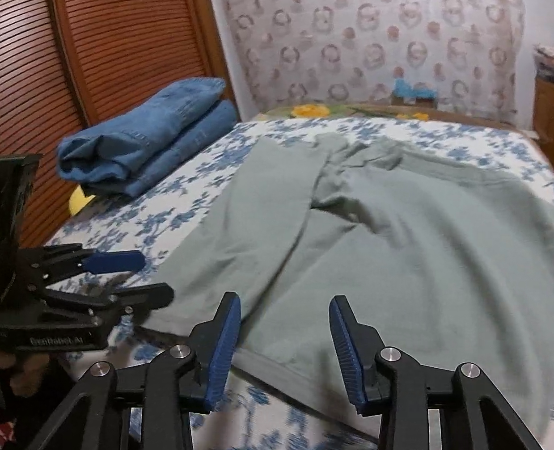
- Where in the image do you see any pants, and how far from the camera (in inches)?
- (x=403, y=246), 7 in
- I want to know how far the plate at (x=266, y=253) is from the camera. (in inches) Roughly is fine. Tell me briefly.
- I can't spot any plate.
